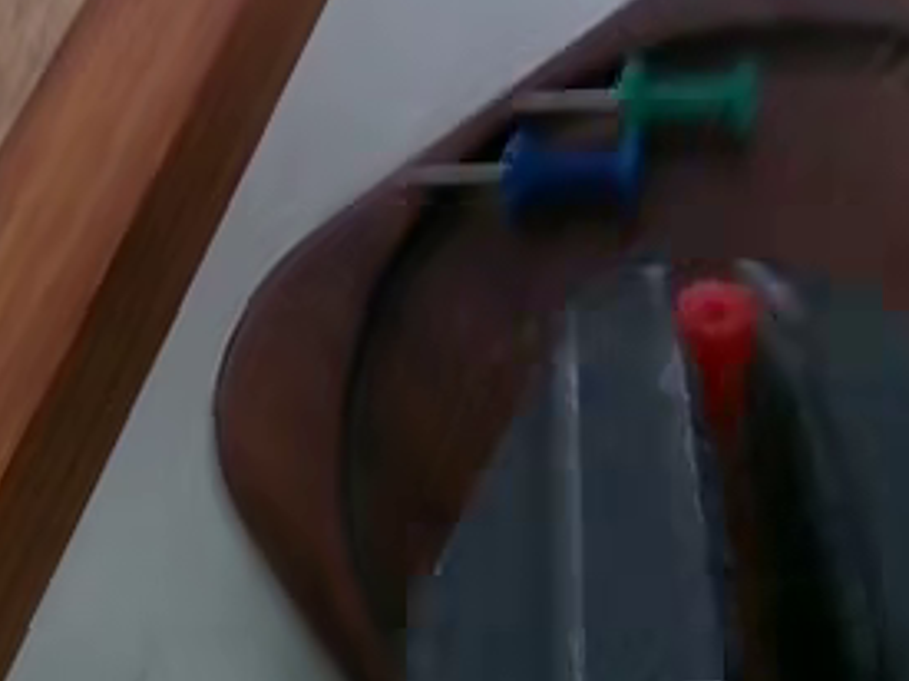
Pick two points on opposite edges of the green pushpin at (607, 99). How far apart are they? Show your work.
Actual size: about 2.5 cm
Opposite edges: (517, 99), (755, 99)
Size in pixels = 755 - 517 = 238 px
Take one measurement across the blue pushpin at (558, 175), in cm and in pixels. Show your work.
Actual size: about 2.4 cm
Opposite edges: (411, 175), (642, 175)
Size in pixels = 642 - 411 = 231 px
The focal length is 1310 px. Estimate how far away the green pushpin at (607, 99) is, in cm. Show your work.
Distance from the camera = focal length * actual size / size in pixels = 1310 * 2.5 / 238 = 13.8 cm
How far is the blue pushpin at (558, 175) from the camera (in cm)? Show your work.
Distance from the camera = focal length * actual size / size in pixels = 1310 * 2.4 / 231 = 13.6 cm
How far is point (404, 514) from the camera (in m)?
0.121
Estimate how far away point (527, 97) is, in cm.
13.8
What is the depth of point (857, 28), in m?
0.138
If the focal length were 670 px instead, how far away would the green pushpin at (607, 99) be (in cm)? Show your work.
Distance from the camera = focal length * actual size / size in pixels = 670 * 2.5 / 238 = 7.0 cm
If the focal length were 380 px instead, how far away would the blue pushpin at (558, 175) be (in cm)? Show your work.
Distance from the camera = focal length * actual size / size in pixels = 380 * 2.4 / 231 = 3.9 cm
